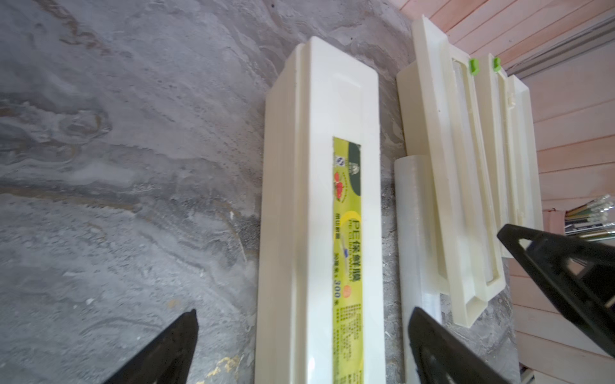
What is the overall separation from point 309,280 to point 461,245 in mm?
213

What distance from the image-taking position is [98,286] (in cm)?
15.2

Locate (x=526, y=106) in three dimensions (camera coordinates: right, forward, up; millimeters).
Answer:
(437, 419, 166)

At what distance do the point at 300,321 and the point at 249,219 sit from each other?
104 millimetres

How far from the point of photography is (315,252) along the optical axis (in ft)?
0.463

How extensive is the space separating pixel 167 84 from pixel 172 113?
24 mm

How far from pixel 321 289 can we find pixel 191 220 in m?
0.122

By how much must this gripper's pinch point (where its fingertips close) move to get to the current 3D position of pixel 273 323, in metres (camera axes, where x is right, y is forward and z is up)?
(-0.021, 0.068, -0.039)

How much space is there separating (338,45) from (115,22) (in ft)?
0.810

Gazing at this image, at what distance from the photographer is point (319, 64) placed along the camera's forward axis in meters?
0.158

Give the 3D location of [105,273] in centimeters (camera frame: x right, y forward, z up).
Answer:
(-14.1, 15.4, -5.2)

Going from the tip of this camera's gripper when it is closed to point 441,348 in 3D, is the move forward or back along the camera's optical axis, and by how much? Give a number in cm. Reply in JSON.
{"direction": "back", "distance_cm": 2.4}

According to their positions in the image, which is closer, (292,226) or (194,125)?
(292,226)

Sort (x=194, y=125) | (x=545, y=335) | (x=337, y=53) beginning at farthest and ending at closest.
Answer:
1. (x=545, y=335)
2. (x=194, y=125)
3. (x=337, y=53)

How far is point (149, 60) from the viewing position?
182mm

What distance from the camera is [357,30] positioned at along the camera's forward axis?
324 millimetres

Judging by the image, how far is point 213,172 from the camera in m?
0.199

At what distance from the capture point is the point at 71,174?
0.151 meters

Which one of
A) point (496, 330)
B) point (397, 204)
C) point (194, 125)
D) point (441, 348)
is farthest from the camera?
point (496, 330)

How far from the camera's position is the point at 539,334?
52.5 centimetres

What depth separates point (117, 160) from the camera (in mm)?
165

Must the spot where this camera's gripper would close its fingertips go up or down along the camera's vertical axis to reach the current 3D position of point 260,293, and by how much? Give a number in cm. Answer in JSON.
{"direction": "down", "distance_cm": 3.3}

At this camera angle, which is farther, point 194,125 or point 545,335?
point 545,335

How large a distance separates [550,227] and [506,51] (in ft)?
1.363

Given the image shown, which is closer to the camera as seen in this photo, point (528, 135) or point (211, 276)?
point (211, 276)

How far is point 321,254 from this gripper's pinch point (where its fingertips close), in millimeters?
51

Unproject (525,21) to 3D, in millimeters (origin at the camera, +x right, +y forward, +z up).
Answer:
(480, 463, 352)
